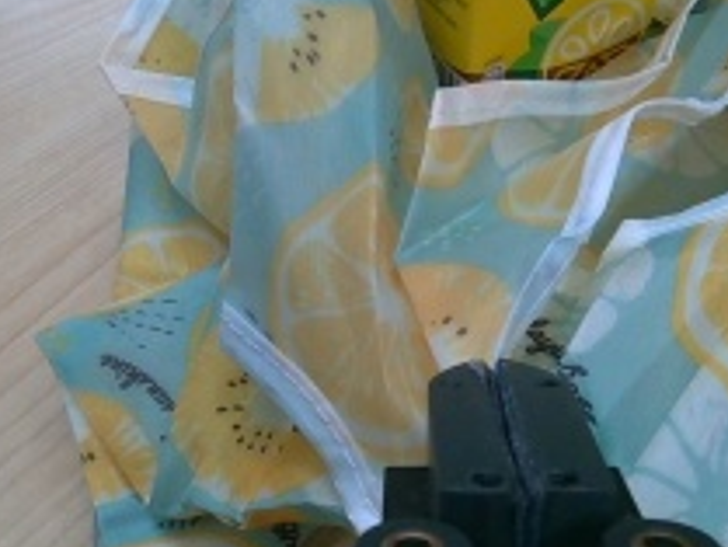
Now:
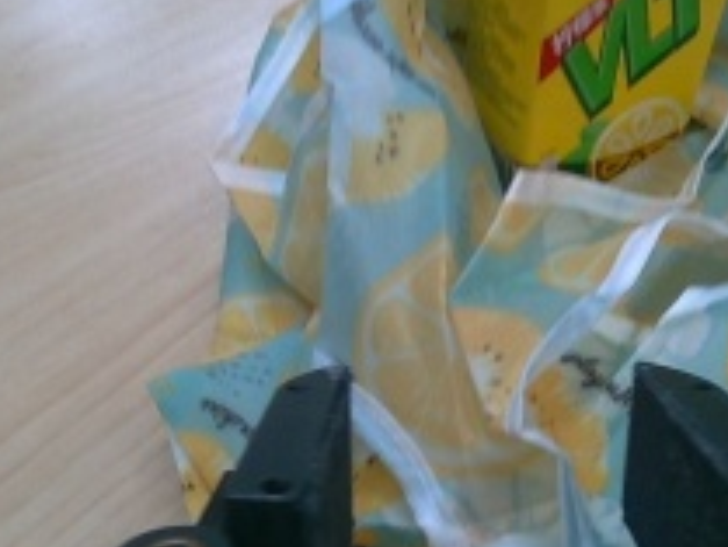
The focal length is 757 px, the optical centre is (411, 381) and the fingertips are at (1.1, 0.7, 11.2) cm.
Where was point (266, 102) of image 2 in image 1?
out of view
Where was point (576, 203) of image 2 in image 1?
[521, 109]
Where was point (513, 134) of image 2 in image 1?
[454, 37]
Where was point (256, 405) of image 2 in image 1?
[165, 361]
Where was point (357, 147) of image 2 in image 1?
[267, 51]
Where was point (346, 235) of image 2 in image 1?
[257, 162]
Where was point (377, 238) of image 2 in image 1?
[294, 167]
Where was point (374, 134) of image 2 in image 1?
[288, 34]
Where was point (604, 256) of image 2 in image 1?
[569, 171]
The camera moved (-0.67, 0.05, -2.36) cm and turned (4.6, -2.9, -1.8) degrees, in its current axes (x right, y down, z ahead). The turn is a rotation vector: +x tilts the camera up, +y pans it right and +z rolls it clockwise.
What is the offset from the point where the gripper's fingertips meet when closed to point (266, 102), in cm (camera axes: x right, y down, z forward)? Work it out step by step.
In image 1: out of view, so can't triangulate
Estimated depth ≈ 21.4 cm
Right of the camera = (x − centre x) × depth ÷ focal length = (266 − 411) × 21.4 ÷ 757 = -4.1 cm
Down from the camera = (y − centre y) × depth ÷ focal length = (102 − 381) × 21.4 ÷ 757 = -7.9 cm
From the fingertips = (right, down, depth) − fingertips = (-4.1, -7.9, 21.4) − (1.1, 0.7, 11.2) = (-5.2, -8.6, 10.2) cm
Between the fingers? no
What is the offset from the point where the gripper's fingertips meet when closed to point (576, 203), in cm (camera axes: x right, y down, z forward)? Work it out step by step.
In image 1: (521, 109)
Lens distortion: small
Corrected for the turn = (521, 109) rotated by (-4.6, 2.9, 1.8) degrees = (565, 178)
Parallax in y = 178 − 203 = -25 px
Pixels from centre = 178 − 381 = -203 px
Depth = (focal length × move down − pixels from centre × move ahead) ÷ parallax = (757 × 0.05 − (-203) × (-2.36)) ÷ (-25) = (37.85 − 479.08) ÷ (-25) = -441.23 ÷ (-25) = 17.6 cm
Right of the camera = (x − centre x) × depth ÷ focal length = (576 − 411) × 17.6 ÷ 757 = 3.8 cm
Down from the camera = (y − centre y) × depth ÷ focal length = (203 − 381) × 17.6 ÷ 757 = -4.1 cm
From the fingertips = (right, down, depth) − fingertips = (3.8, -4.1, 17.6) − (1.1, 0.7, 11.2) = (2.7, -4.8, 6.4) cm
Between the fingers? no
